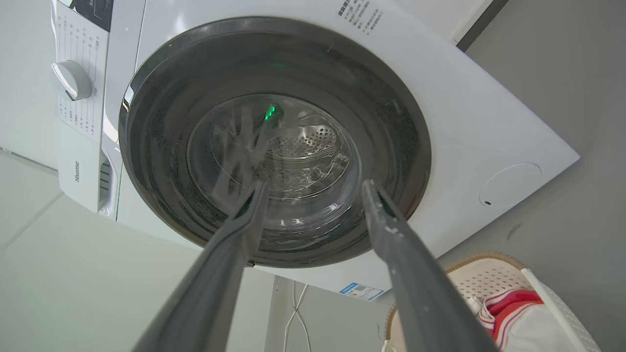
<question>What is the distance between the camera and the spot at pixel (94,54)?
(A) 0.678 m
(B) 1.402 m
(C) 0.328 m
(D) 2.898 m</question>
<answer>C</answer>
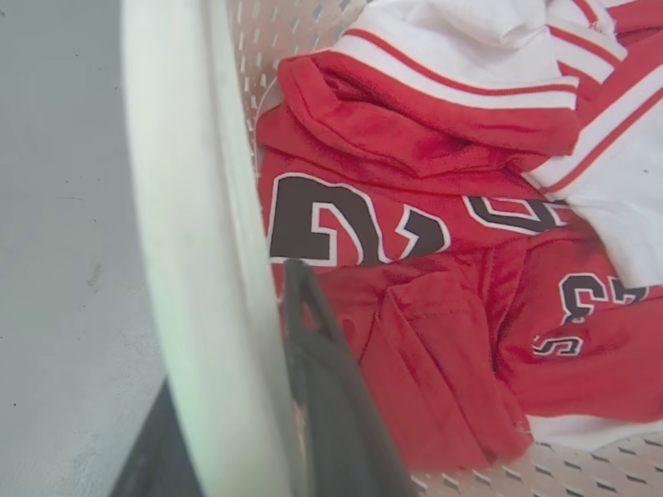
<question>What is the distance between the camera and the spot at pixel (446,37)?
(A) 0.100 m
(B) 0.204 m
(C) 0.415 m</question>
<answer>B</answer>
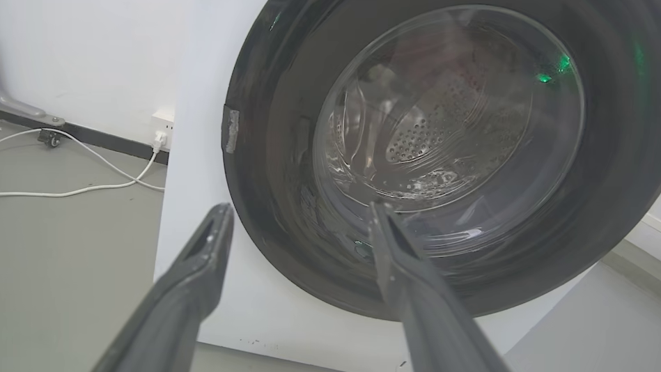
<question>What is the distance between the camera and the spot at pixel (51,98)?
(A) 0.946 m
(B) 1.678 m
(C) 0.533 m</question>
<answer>A</answer>
